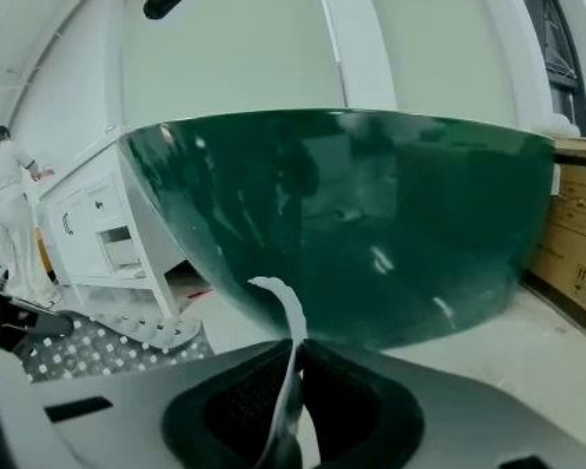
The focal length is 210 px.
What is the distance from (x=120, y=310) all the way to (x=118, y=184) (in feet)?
1.646

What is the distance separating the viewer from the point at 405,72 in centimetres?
85.8

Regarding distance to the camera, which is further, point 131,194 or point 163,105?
point 163,105

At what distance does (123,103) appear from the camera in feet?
3.771

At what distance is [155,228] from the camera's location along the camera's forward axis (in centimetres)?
76.9

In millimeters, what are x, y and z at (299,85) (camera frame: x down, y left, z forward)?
(-817, -30, 997)

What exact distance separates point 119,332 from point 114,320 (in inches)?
4.75

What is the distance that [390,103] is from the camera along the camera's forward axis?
2.676 ft

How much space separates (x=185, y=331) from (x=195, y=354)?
0.117m

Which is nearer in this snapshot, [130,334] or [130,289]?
[130,334]

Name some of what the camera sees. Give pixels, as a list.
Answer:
- bathtub (377, 223)

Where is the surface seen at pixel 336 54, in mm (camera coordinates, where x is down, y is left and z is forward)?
(-929, -219, 867)

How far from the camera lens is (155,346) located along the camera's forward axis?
0.482 metres

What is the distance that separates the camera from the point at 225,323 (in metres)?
0.545

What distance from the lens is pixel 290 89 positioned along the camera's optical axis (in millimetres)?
1012

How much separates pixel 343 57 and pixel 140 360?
54.18 inches

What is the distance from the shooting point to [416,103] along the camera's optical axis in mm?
903

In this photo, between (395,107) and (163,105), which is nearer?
(395,107)
